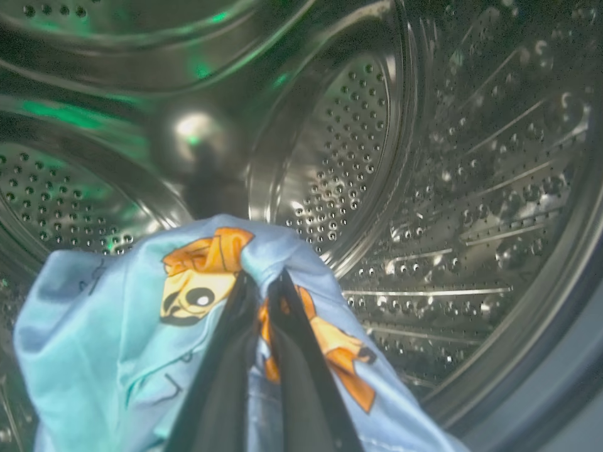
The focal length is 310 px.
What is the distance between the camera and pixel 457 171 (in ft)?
1.08

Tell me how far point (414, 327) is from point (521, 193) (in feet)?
0.50

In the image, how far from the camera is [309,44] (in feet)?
1.10

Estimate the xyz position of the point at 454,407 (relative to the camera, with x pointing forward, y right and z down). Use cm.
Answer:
(16.3, 8.0, 9.5)

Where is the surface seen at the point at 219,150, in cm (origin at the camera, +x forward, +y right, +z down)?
(34.1, -9.2, -8.4)

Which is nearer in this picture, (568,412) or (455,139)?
(568,412)

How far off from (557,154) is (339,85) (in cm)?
21.8

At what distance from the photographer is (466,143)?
31.7 cm

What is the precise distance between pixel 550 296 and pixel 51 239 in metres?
0.44

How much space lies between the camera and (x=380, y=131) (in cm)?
39.6

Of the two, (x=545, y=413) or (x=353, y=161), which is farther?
(x=353, y=161)

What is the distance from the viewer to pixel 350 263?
429mm

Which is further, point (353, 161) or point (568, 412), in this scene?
point (353, 161)

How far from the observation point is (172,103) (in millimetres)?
314

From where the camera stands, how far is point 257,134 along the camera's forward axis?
1.143ft

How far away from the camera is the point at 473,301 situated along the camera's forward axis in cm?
28.2

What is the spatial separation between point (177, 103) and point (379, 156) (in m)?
0.25
